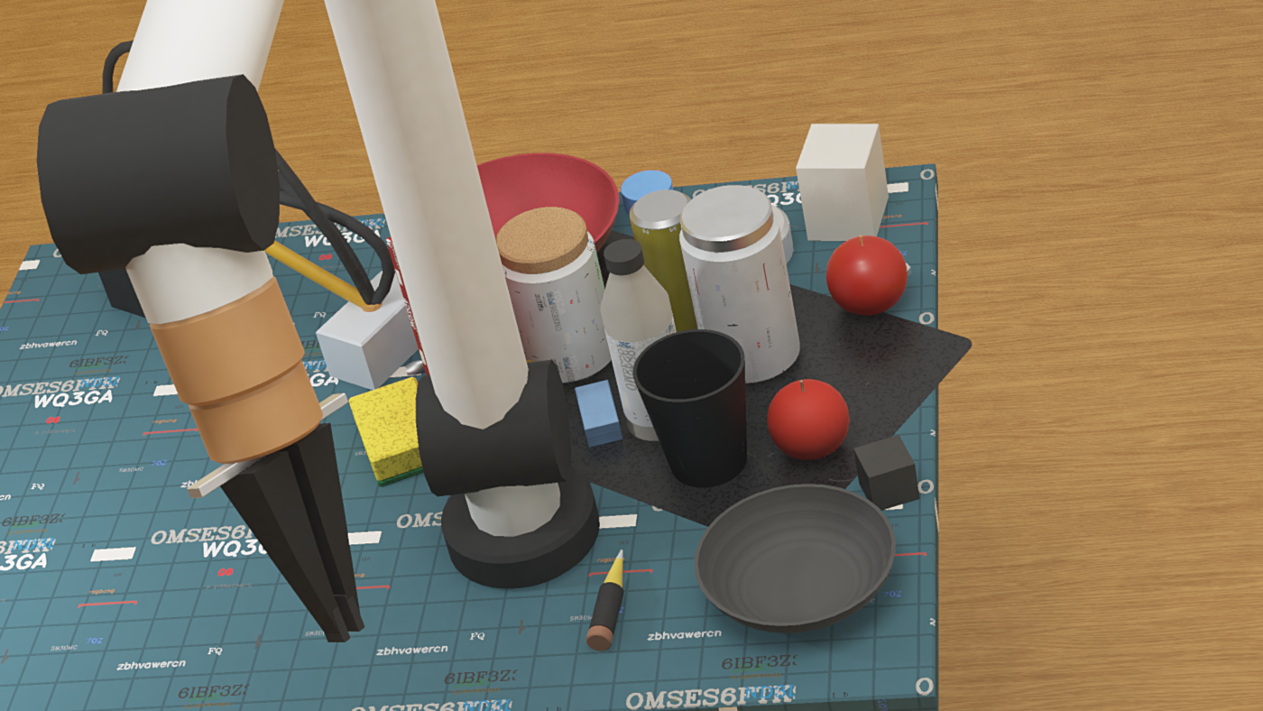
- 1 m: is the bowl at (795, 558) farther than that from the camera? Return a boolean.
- true
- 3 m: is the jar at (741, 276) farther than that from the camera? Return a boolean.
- false
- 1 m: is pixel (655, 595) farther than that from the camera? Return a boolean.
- true
